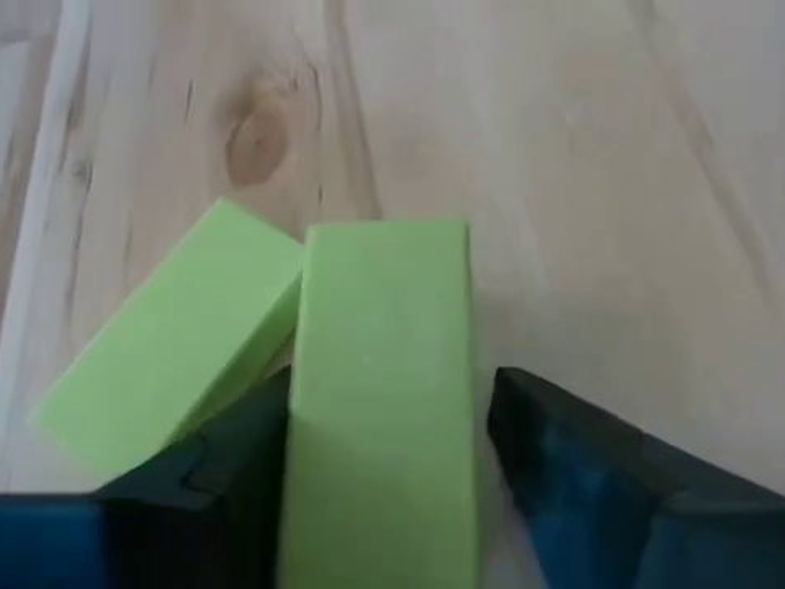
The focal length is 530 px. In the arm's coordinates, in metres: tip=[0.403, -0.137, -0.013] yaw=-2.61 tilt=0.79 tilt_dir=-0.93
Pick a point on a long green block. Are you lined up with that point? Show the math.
Long green block: at (380, 395)
Where the gripper would land if lowered vertically: (408, 391)
Offset right in the picture ≈ -0.004 m
Offset up in the picture ≈ -0.008 m
Picture right, in the arm's axes = (cos(yaw), sin(yaw)) = (cos(-2.61), sin(-2.61)) = (-0.862, -0.507)
Picture up, in the arm's axes = (-sin(yaw), cos(yaw)) = (0.507, -0.862)
Move = offset right * picture right + offset up * picture up = -0.004 * (-0.862, -0.507) + (-0.008) * (0.507, -0.862) = (-0.001, 0.009) m
Goal = tip + move = (0.403, -0.137) + (-0.001, 0.009) = (0.402, -0.128) m
Distance to move = sqrt((-0.001)^2 + 0.009^2) = 0.009 m
Lined up (within 0.02 m)? 0.009 < 0.02, so yes
